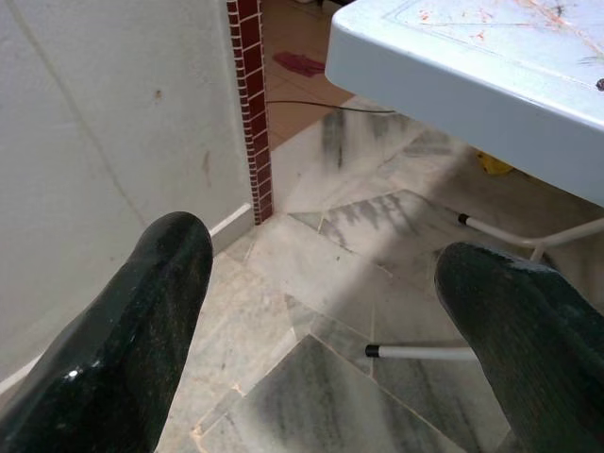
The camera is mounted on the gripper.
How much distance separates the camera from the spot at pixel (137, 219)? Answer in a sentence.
The camera is separated from the spot at pixel (137, 219) by 29.3 inches.
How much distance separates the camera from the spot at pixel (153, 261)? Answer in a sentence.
The camera is separated from the spot at pixel (153, 261) by 2.9 inches.
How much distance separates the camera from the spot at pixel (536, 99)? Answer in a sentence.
The camera is separated from the spot at pixel (536, 99) by 8.0 inches.
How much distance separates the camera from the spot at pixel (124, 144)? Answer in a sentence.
The camera is separated from the spot at pixel (124, 144) by 25.2 inches.
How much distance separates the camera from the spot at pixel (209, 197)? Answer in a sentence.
The camera is separated from the spot at pixel (209, 197) by 34.2 inches.
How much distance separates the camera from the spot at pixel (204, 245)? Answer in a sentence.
The camera is separated from the spot at pixel (204, 245) by 3.8 inches.
